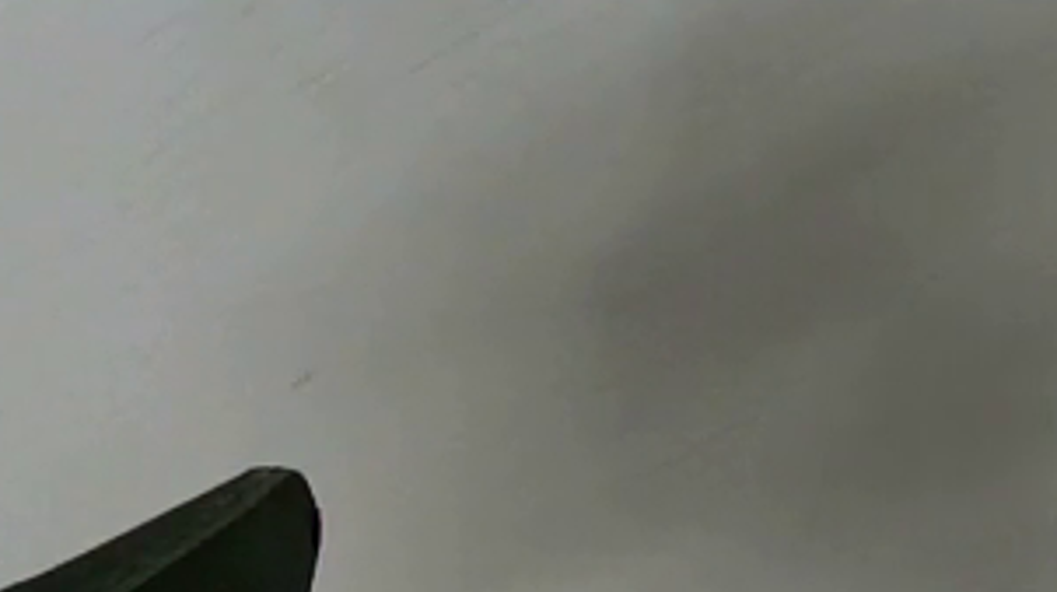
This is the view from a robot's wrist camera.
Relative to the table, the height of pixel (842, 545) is 0.0 inches.
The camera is 8.3 inches above the table.
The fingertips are 3.3 inches off the table.
